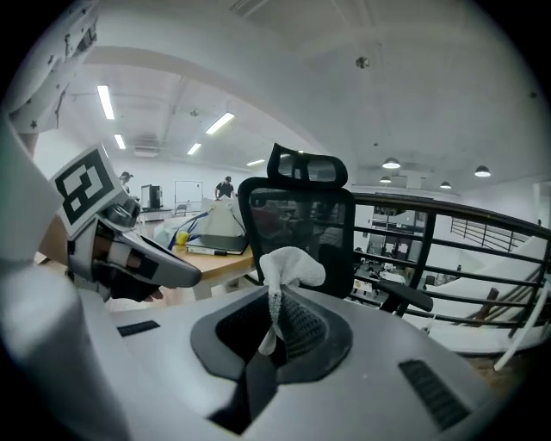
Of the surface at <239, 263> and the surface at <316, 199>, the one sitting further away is the surface at <316, 199>.
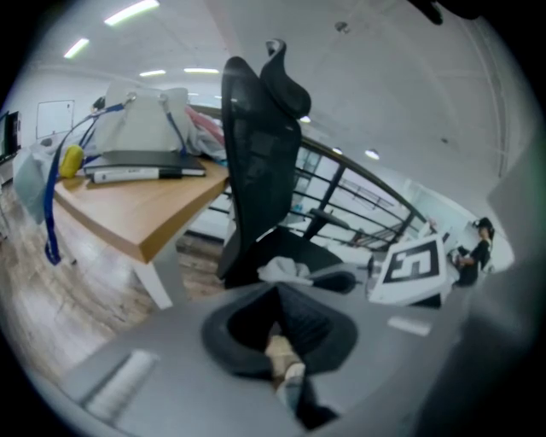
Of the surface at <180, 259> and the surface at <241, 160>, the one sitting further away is the surface at <180, 259>.
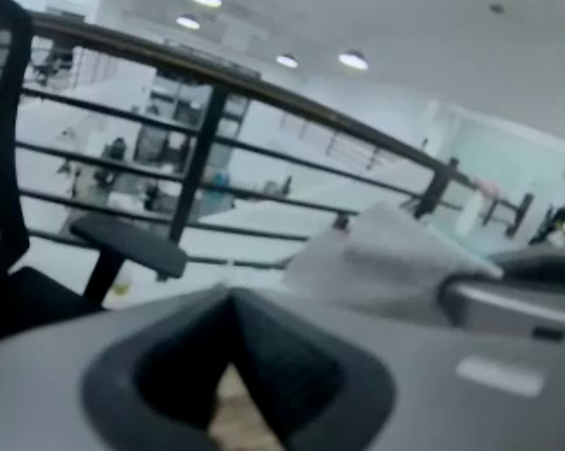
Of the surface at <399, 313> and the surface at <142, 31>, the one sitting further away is the surface at <142, 31>.
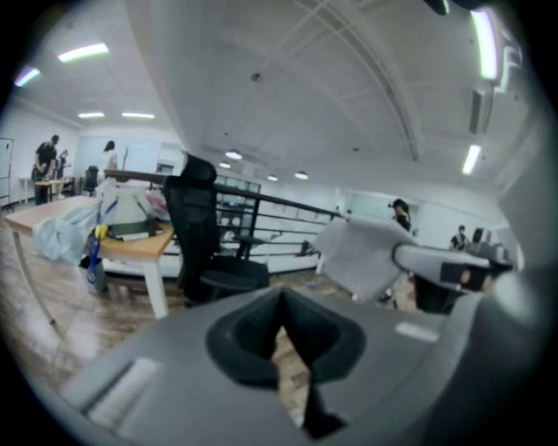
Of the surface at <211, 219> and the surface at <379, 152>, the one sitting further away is the surface at <379, 152>.
